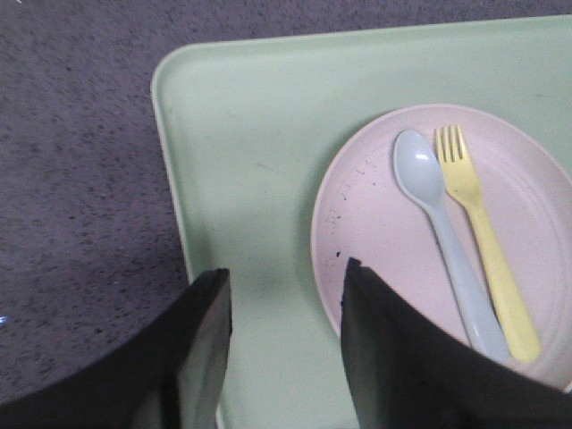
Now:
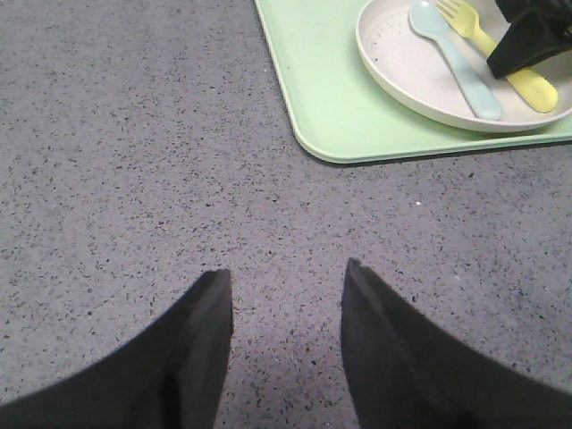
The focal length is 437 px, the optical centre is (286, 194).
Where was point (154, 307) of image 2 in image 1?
out of view
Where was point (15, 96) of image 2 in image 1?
out of view
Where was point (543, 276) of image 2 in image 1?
out of view
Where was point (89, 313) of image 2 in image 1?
out of view
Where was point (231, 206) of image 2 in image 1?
out of view
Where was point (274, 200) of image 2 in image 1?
out of view
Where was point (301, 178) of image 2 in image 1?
out of view
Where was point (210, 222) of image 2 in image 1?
out of view
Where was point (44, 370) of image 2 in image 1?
out of view
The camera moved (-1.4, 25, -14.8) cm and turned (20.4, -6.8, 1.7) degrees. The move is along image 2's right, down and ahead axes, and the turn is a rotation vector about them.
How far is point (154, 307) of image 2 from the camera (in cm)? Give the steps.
Match in image 1: out of view, so can't triangulate
Depth by eye ≈ 24.6 cm
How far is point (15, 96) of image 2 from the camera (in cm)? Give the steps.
Match in image 1: out of view, so can't triangulate
Depth by eye ≈ 33.4 cm
